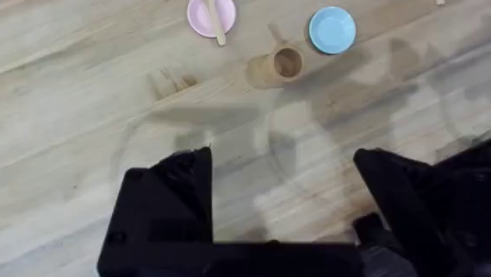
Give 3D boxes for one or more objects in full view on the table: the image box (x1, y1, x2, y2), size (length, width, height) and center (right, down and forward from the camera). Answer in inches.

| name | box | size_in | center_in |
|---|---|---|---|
| wooden cup | [246, 43, 305, 89] | [3.1, 2.3, 2.3] | [1.8, -4.4, 19.8] |

